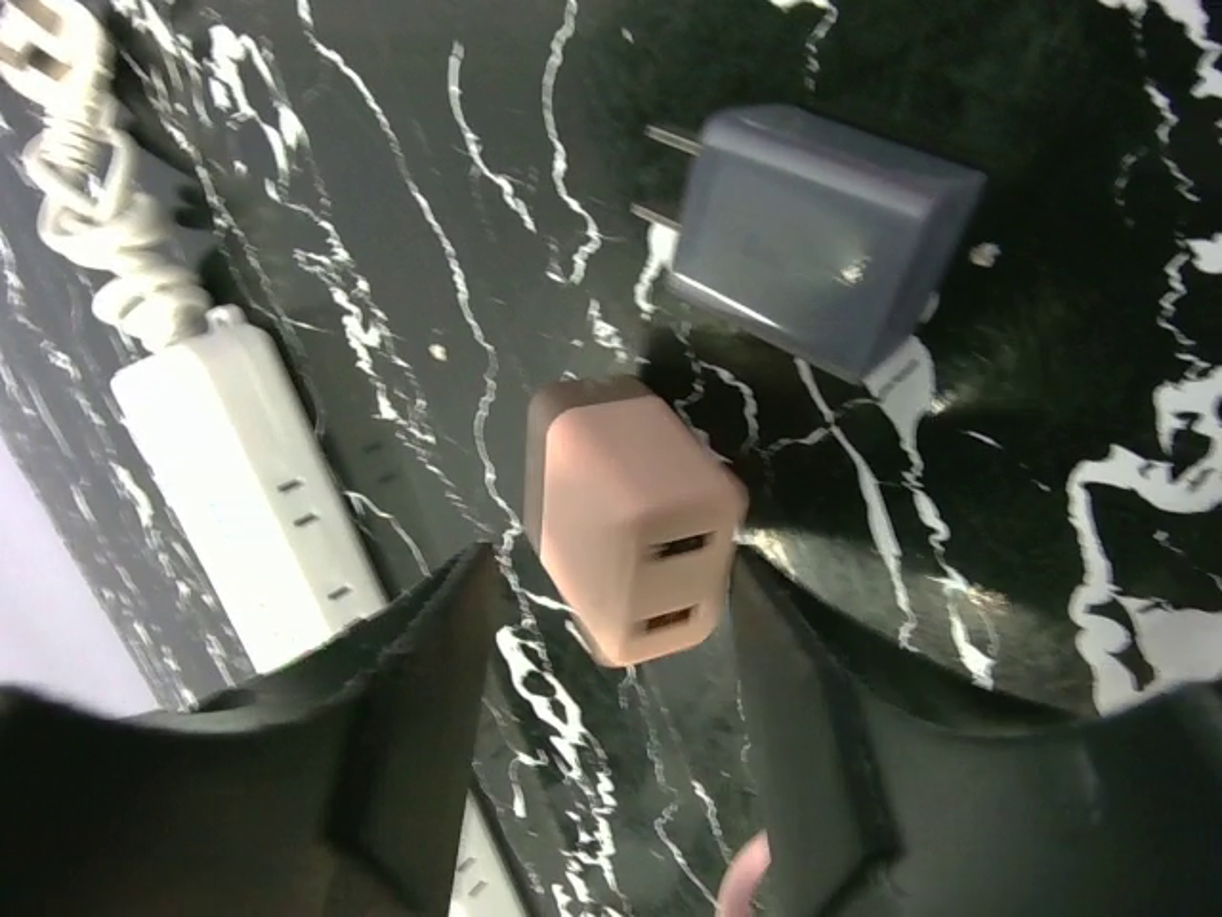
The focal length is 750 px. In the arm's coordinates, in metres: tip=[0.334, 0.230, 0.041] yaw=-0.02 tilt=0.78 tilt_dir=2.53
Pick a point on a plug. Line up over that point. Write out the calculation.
Plug: pixel (634, 514)
Where the gripper would land: (609, 564)
Error right in the picture ≈ 0.017 m
Error up in the picture ≈ 0.023 m
Picture right, in the arm's axes = (cos(yaw), sin(yaw)) = (cos(-0.02), sin(-0.02)) = (1.000, -0.020)
Picture up, in the arm's axes = (-sin(yaw), cos(yaw)) = (0.020, 1.000)
Move = error right · picture right + error up · picture up = 0.017 · (1.000, -0.020) + 0.023 · (0.020, 1.000) = (0.017, 0.023) m
New position = tip + move = (0.334, 0.230) + (0.017, 0.023) = (0.351, 0.253) m
Length of the move = √(0.017² + 0.023²) = 0.029 m
Lined up before moving (within 0.02 m)? 0.029 ≥ 0.02, so no
